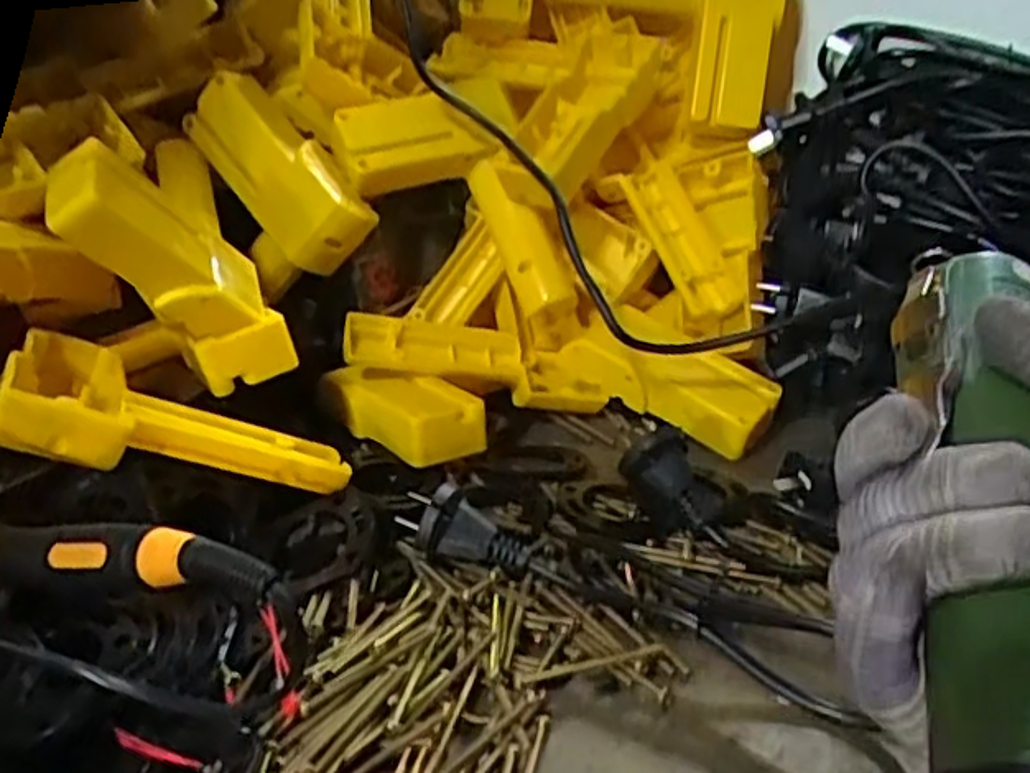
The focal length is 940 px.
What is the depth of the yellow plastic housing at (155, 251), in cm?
41.8
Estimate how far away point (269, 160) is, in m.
0.490
